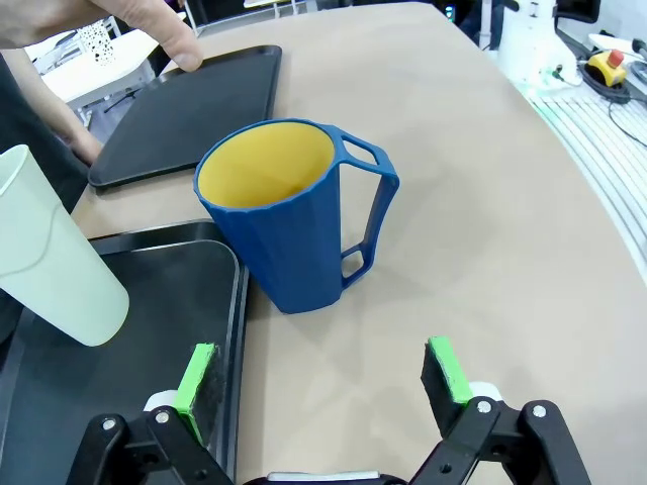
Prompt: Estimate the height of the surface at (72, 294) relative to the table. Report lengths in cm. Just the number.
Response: 6.8

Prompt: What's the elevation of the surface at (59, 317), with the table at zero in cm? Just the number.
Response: 5.8

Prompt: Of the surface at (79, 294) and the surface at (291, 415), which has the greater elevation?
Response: surface at (79, 294)

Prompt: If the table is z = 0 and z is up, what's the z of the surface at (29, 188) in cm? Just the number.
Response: 14.8

